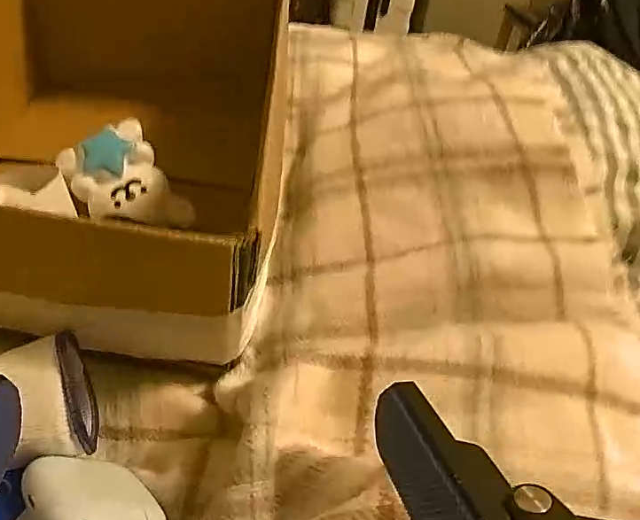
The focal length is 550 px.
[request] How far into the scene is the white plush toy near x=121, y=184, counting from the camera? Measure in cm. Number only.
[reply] 25.8
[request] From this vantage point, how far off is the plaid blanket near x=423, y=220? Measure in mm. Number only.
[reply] 290
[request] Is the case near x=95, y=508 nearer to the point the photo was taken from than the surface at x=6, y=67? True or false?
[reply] True.
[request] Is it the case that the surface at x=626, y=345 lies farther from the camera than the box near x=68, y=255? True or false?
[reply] True.
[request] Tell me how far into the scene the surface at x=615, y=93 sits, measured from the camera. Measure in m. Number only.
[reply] 0.343
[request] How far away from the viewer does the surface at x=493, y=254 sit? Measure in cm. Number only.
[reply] 26.8
